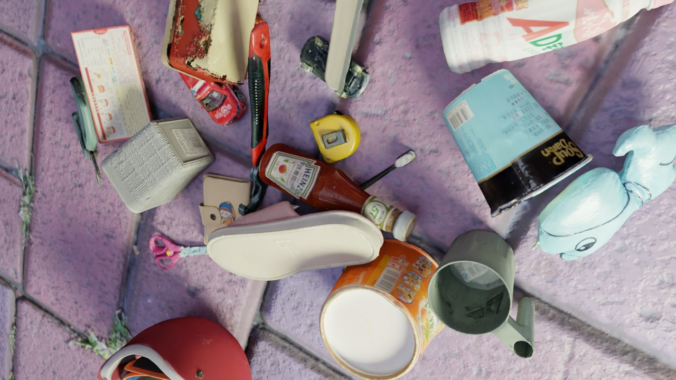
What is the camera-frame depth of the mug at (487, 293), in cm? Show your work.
Opposite edges: (460, 234), (531, 356)
Real size across the view ≈ 15.3 cm
Size in the image = √((531 − 460)² + (356 − 234)²) = 141 px
Focal length ≈ 480 px
Depth = focal length × real size ÷ size in the image = 480 × 15.3 ÷ 141 = 52.1 cm
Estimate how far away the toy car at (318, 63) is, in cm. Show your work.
Opposite edges: (302, 46), (363, 90)
Real size across the view ≈ 8.8 cm
Size in the image = √((363 − 302)² + (90 − 46)²) = 75 px
Depth = focal length × real size ÷ size in the image = 480 × 8.8 ÷ 75 = 56.3 cm
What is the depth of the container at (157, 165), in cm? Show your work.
Opposite edges: (118, 193), (198, 131)
Real size across the view ≈ 14.3 cm
Size in the image = √((198 − 118)² + (193 − 131)²) = 101 px
Depth = focal length × real size ÷ size in the image = 480 × 14.3 ÷ 101 = 68.0 cm
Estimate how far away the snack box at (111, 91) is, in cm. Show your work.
Opposite edges: (100, 28), (125, 140)
Real size across the view ≈ 16.4 cm
Size in the image = √((125 − 100)² + (140 − 28)²) = 115 px
Depth = focal length × real size ÷ size in the image = 480 × 16.4 ÷ 115 = 68.5 cm
